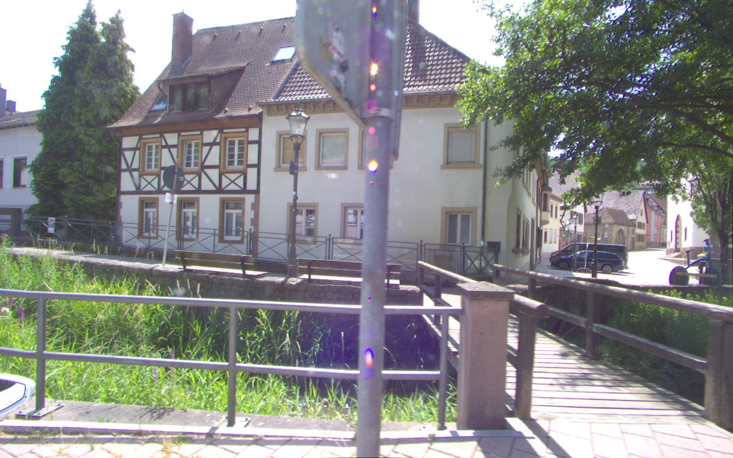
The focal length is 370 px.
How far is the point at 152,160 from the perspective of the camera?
18.2 meters

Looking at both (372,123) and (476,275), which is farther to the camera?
(476,275)

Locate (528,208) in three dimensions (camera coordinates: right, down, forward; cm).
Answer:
(847, -136, 1964)

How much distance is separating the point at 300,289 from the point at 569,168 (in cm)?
817

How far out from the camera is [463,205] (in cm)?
1347

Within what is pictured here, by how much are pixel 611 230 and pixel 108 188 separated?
7204 centimetres

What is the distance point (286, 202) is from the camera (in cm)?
1538

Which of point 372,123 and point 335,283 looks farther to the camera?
point 335,283

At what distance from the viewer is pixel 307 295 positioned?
7374 millimetres

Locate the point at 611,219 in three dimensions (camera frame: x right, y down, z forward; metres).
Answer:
(42.62, -2.84, 65.37)

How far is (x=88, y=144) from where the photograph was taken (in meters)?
19.9

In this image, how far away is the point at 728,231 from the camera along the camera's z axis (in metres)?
18.0

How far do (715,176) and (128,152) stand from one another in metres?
28.9

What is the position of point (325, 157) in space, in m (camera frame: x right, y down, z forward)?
(-1.68, -3.08, 15.22)

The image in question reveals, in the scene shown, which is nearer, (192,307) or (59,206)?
(192,307)

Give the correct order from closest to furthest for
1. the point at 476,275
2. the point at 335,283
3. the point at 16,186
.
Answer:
the point at 335,283 → the point at 476,275 → the point at 16,186

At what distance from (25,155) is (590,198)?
30.1 meters

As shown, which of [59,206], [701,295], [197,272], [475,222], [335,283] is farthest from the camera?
[59,206]

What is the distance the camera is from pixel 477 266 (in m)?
13.3

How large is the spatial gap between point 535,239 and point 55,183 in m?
29.1

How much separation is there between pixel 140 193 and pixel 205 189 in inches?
155

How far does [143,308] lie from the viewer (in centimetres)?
767

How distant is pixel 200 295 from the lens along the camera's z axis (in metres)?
7.97
